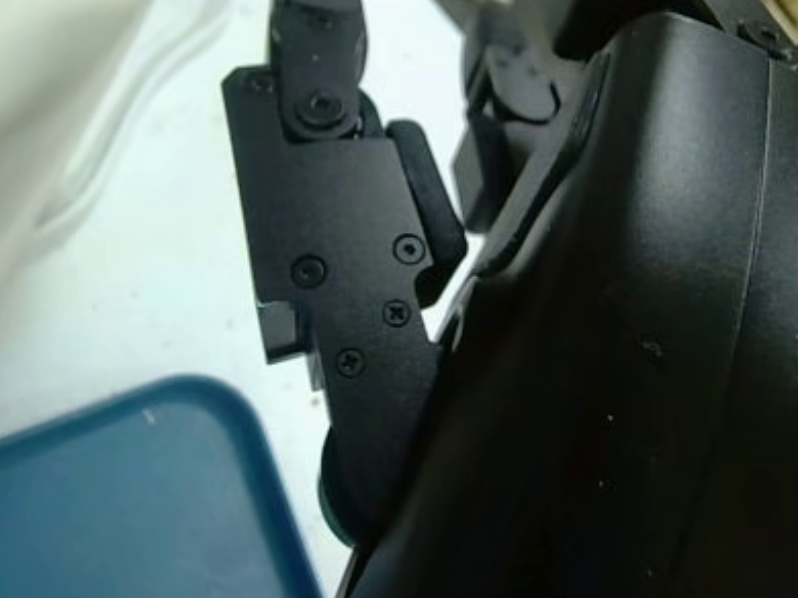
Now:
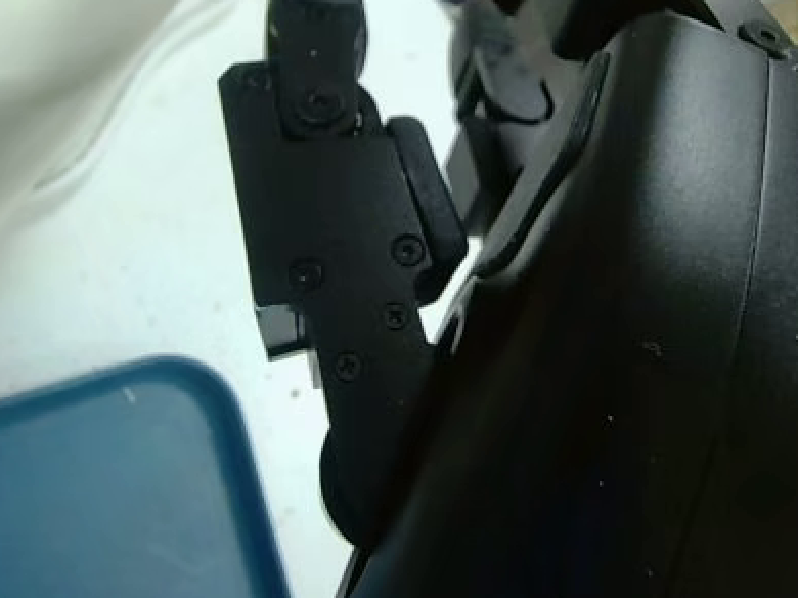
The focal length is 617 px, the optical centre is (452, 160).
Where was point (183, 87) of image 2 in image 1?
[180, 111]
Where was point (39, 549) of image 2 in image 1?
[73, 572]
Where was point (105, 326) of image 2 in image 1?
[121, 351]
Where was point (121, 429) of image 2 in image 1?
[144, 449]
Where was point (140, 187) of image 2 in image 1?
[144, 213]
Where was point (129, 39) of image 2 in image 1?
[78, 71]
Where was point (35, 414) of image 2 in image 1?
[58, 442]
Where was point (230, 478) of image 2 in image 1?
[256, 489]
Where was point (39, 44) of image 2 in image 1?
out of view
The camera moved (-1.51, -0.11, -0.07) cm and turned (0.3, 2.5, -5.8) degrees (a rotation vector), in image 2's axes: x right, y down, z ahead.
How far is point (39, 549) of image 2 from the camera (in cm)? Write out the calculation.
Same point in image 1: (73, 572)
Lens distortion: small
With the camera's turn undone = (73, 572) rotated by (-0.3, -2.5, 5.8) degrees = (-8, 546)
Shift in x = -8 - 39 = -47 px
Pixels from centre = -8 - 452 = -460 px
Depth = (focal length × move right - pixels from centre × move ahead) / shift = (617 × (-1.51) - (-460) × (-0.07)) / (-47) = (-931.67 - 32.2) / (-47) = -963.87 / (-47) = 20.5 cm
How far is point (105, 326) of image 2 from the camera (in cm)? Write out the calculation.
Same point in image 1: (121, 351)
Lens distortion: small
With the camera's turn undone = (121, 351) rotated by (-0.3, -2.5, 5.8) degrees = (66, 323)
Shift in x = 66 - 105 = -39 px
Pixels from centre = 66 - 452 = -386 px
Depth = (focal length × move right - pixels from centre × move ahead) / shift = (617 × (-1.51) - (-386) × (-0.07)) / (-39) = (-931.67 - 27.02) / (-39) = -958.69 / (-39) = 24.6 cm
